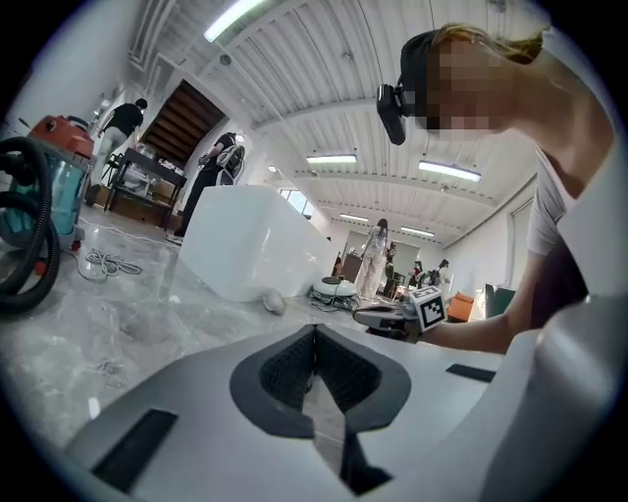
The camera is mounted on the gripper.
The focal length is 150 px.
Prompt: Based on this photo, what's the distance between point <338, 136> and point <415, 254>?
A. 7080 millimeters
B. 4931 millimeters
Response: B

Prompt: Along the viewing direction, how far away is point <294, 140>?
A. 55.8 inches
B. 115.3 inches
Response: B

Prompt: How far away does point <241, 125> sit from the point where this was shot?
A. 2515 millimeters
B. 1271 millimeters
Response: A

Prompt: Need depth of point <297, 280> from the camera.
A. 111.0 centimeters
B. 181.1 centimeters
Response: A

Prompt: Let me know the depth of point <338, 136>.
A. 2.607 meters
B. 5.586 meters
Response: A

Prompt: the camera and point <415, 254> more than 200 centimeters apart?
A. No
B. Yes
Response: B

